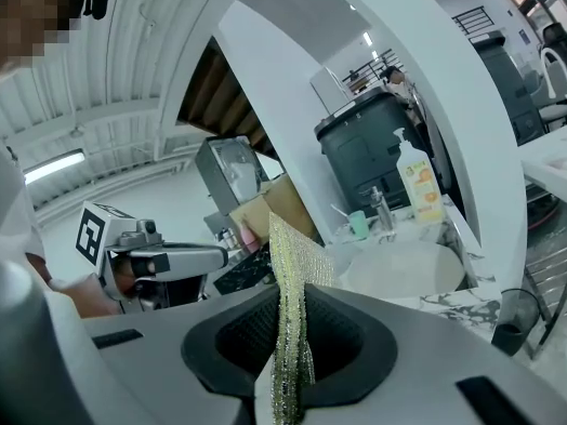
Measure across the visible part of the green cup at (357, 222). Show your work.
Real span ≈ 11.2 cm
Opposite edges: (354, 211), (363, 238)
Span in the image = √((363 − 354)² + (238 − 211)²) = 28 px
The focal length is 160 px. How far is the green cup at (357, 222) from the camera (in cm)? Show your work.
Depth = focal length × real span / span in the image = 160 × 11.2 / 28 = 64.0 cm
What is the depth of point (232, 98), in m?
1.961
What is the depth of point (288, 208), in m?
1.060
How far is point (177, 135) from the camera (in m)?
2.110
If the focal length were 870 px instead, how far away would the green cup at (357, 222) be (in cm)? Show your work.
Depth = focal length × real span / span in the image = 870 × 11.2 / 28 = 348.0 cm
